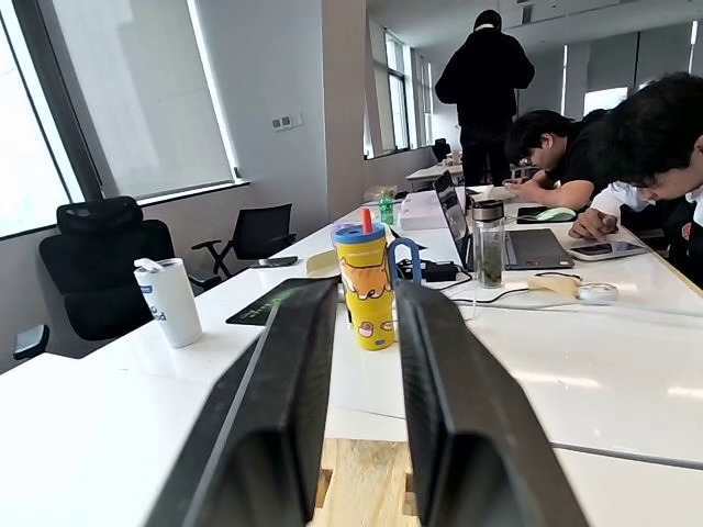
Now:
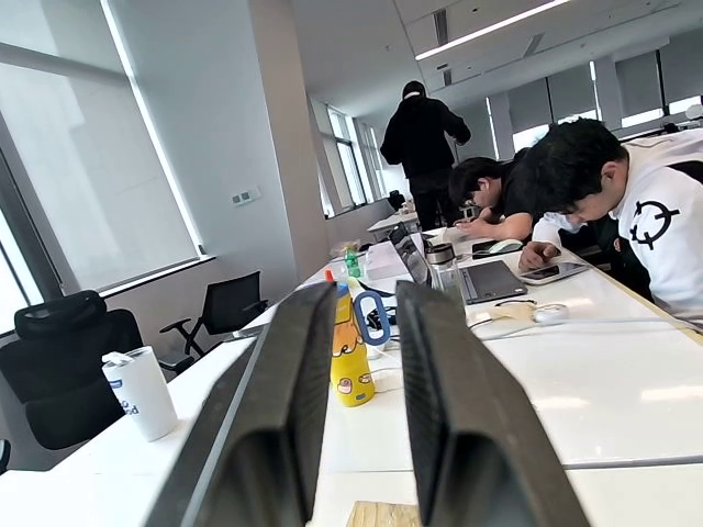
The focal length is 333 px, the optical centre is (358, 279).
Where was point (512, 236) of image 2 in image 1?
[565, 205]
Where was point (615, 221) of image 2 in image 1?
[691, 204]
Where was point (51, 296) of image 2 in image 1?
[91, 197]
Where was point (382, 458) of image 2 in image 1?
[395, 404]
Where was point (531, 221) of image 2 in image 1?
[591, 191]
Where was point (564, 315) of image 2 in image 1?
[611, 296]
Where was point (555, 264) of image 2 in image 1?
[608, 241]
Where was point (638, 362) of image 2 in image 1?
[684, 359]
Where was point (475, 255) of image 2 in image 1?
[520, 219]
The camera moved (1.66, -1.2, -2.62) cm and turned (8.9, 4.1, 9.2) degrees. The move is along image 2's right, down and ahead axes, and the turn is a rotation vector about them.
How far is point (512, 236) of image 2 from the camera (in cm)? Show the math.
Same point in image 1: (565, 205)
Lens distortion: small
With the camera's turn undone = (565, 205) rotated by (-8.9, -4.1, -9.2) degrees = (519, 232)
Disparity in x = 519 - 512 = 7 px, too small to triangulate
Depth by eye ≈ 126.4 cm
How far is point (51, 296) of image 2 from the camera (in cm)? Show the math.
Same point in image 1: (91, 197)
Lens distortion: small
With the camera's turn undone = (91, 197) rotated by (-8.9, -4.1, -9.2) degrees = (48, 294)
Disparity in x = 48 - 51 = -3 px, too small to triangulate
Depth by eye ≈ 167.6 cm
